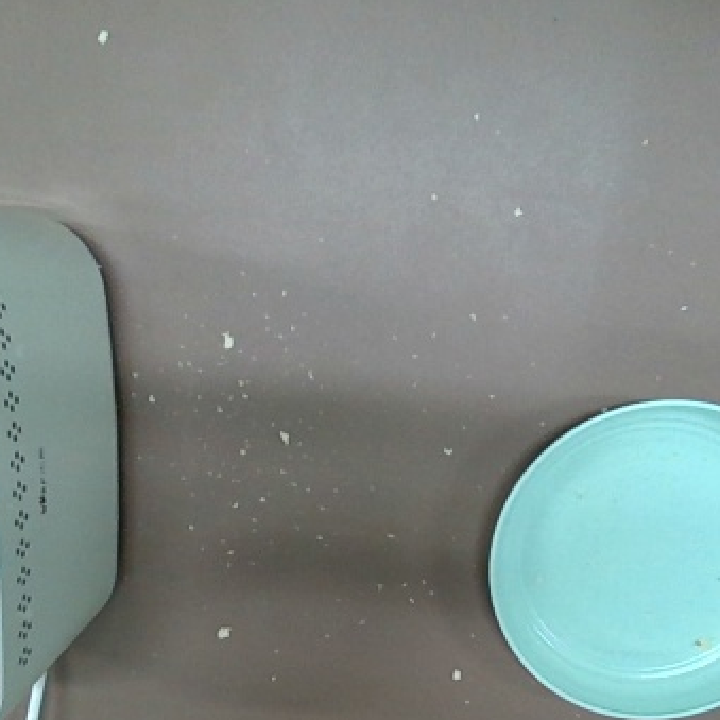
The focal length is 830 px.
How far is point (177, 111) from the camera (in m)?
0.456
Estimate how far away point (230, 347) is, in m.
0.485
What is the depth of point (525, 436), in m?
0.491
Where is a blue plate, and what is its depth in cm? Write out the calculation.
Pixel: (663, 538)
Opposite edges: (661, 402), (661, 718)
Apparent size = 718 - 402 = 316 px
Actual size ~ 19.9 cm
Depth = focal length * actual size / apparent size = 830 * 19.9 / 316 = 52.3 cm
